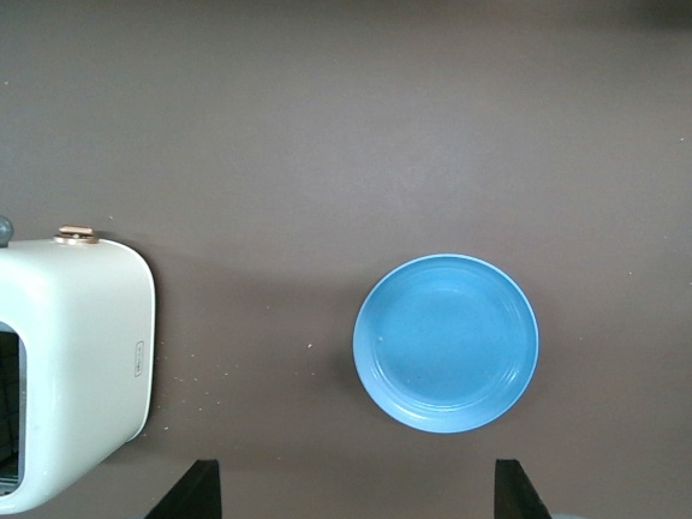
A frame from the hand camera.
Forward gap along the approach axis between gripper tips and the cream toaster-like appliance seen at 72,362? 21.7 centimeters.
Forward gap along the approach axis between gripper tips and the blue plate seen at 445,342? 35.5 centimeters.
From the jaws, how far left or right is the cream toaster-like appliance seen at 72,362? 25.2 centimeters to the left.
